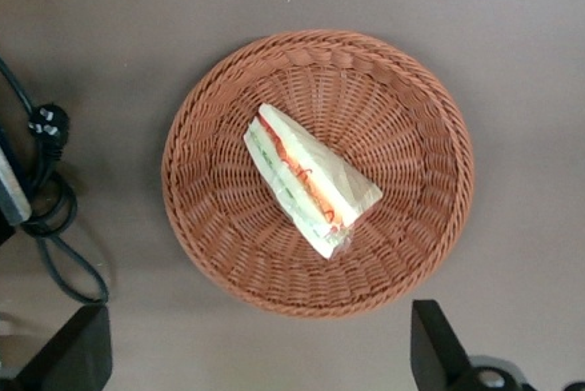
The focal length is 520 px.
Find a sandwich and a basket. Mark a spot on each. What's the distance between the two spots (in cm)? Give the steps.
Sandwich: at (308, 179), depth ≈ 44.2 cm
Basket: at (207, 214), depth ≈ 52.3 cm
Offset across the image ≈ 11.3 cm
Depth offset = 52.3 - 44.2 = 8.1 cm
Total distance = √(offset across the image² + depth offset²) = √(11.3² + 8.1²) = 13.9 cm
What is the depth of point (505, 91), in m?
0.52
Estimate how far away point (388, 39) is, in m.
0.50
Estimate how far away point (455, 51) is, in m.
0.51
